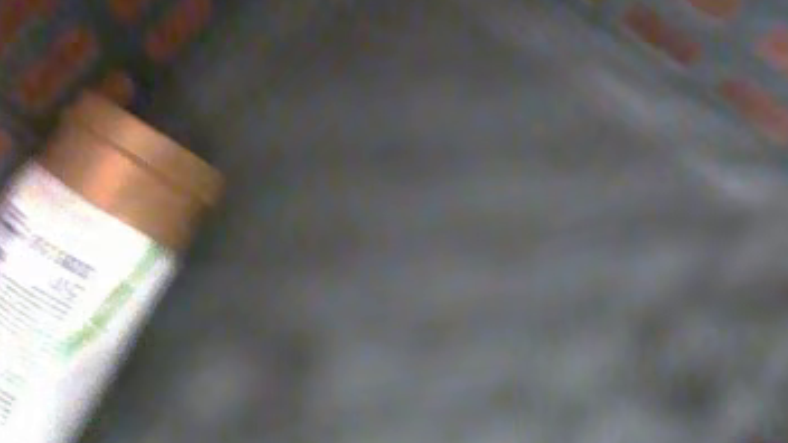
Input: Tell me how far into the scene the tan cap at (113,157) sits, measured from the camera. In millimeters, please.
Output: 211
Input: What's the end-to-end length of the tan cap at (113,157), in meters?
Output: 0.048
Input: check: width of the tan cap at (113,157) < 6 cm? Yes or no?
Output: yes
